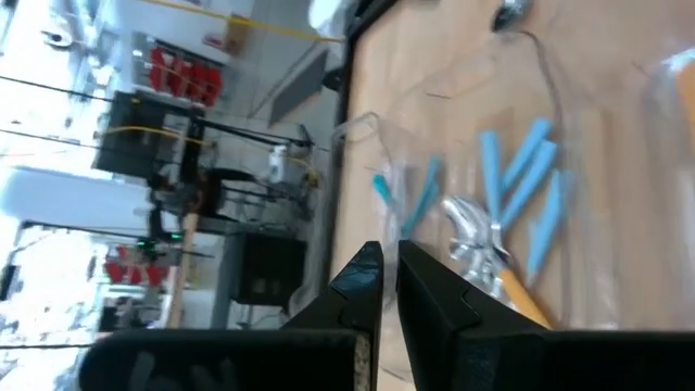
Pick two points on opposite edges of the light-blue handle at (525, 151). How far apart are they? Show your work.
Actual size ~ 7.4 cm
Edges: (502, 187), (547, 119)
Size in pixels = sqrt((547 - 502)**2 + (187 - 119)**2) = 82 px
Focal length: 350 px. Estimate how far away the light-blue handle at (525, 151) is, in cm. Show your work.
Distance = focal length * actual size / size in pixels = 350 * 7.4 / 82 = 31.6 cm
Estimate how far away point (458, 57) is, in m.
0.447
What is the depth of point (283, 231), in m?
3.018
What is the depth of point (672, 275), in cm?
22.9
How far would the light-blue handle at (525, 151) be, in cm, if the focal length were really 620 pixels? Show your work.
Distance = focal length * actual size / size in pixels = 620 * 7.4 / 82 = 56.0 cm
